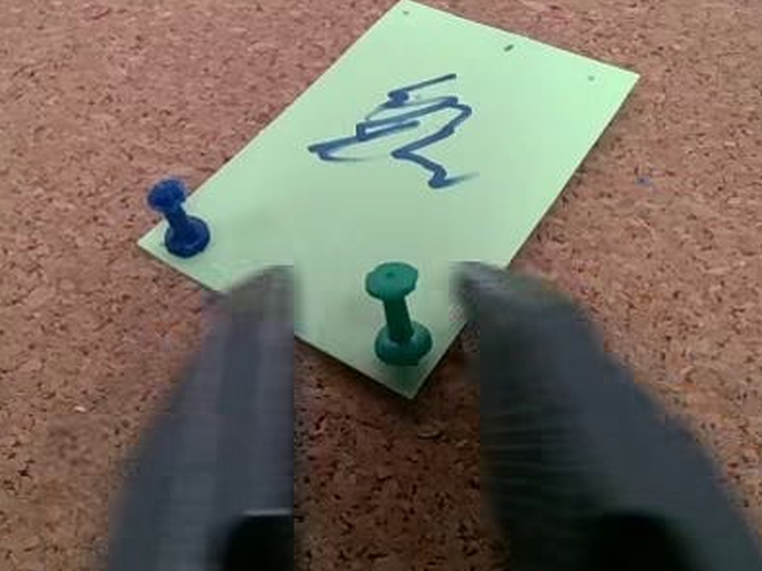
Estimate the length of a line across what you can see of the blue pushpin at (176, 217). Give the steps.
Actual span ≈ 1.3 cm
Edges: (159, 181), (195, 254)
Apparent span = √((195 − 159)² + (254 − 181)²) = 81 px
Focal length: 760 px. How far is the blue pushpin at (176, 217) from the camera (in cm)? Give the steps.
Distance = focal length × actual span ÷ apparent span = 760 × 1.3 ÷ 81 = 12.2 cm
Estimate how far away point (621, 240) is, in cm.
11.5
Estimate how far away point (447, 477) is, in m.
0.10
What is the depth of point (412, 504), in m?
0.09
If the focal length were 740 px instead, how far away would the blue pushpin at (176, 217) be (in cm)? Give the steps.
Distance = focal length × actual span ÷ apparent span = 740 × 1.3 ÷ 81 = 11.9 cm
